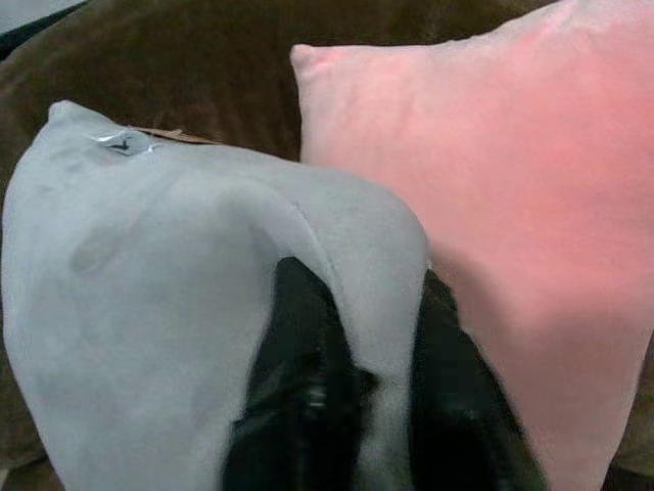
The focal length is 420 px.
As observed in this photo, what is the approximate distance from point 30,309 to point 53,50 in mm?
411

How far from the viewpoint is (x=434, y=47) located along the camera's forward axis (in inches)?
10.84

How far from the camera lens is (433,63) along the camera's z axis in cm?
26.3

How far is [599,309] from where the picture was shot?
0.660ft

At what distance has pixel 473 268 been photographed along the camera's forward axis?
0.218 meters

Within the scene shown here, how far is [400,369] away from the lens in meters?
0.062

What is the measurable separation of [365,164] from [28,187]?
0.184 m

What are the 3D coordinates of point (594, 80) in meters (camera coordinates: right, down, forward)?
(0.130, -0.080, 0.202)

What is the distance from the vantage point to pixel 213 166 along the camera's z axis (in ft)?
0.410

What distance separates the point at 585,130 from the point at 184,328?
8.05 inches

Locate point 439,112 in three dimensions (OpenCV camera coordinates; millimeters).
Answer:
(65, -78, 244)

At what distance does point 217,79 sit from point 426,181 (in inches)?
10.67

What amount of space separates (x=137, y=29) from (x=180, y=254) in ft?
1.341

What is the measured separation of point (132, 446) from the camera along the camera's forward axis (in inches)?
4.33

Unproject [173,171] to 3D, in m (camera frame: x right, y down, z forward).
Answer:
(-0.051, -0.023, 0.134)

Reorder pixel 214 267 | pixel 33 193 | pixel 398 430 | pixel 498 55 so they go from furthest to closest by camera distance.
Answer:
pixel 498 55 > pixel 33 193 > pixel 214 267 > pixel 398 430

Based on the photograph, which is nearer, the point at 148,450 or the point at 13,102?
the point at 148,450

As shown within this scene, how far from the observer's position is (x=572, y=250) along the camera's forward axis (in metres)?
0.204

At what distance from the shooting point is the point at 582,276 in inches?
7.96

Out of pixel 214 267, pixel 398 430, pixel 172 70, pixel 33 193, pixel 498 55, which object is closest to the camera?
pixel 398 430

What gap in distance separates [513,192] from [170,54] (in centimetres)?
36.1

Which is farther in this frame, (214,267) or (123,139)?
(123,139)

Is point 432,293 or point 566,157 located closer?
point 432,293
